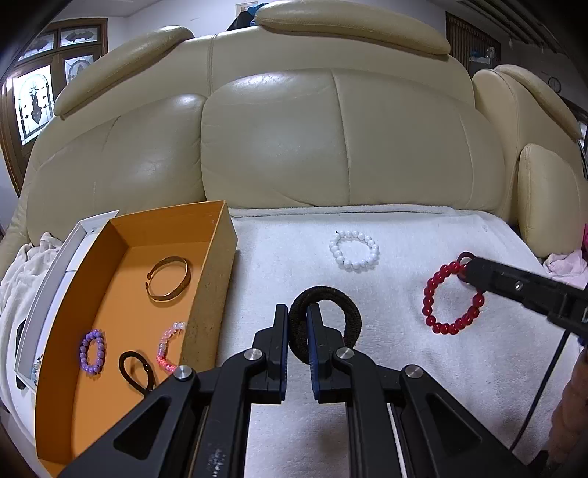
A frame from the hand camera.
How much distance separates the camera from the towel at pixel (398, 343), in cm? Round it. 18cm
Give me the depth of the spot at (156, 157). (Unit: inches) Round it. 13in
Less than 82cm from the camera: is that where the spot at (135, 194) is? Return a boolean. True
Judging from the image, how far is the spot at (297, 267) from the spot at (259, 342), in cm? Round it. 17cm
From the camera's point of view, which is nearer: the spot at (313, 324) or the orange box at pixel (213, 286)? The spot at (313, 324)
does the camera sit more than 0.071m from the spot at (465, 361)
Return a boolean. True
